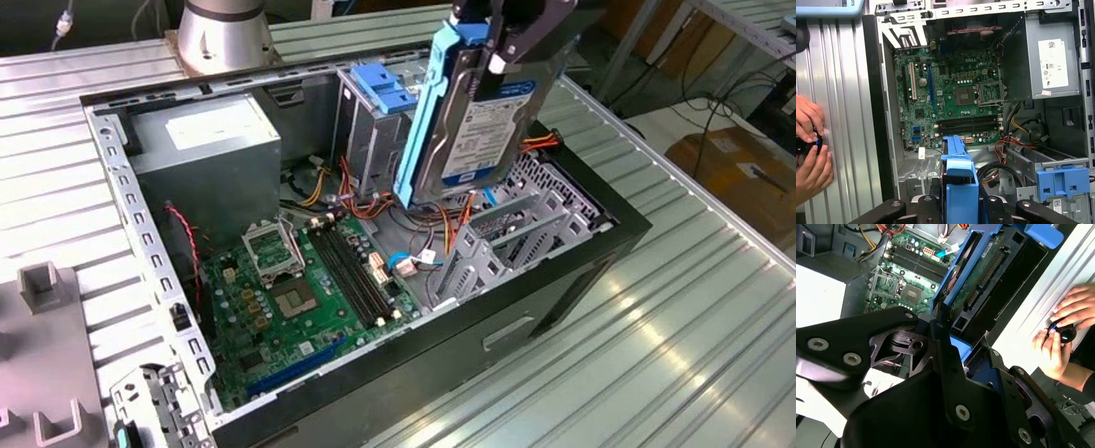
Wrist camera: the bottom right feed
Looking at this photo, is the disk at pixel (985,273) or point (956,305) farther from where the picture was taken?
point (956,305)
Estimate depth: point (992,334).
about 310 millimetres
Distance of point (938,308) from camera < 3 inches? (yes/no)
no
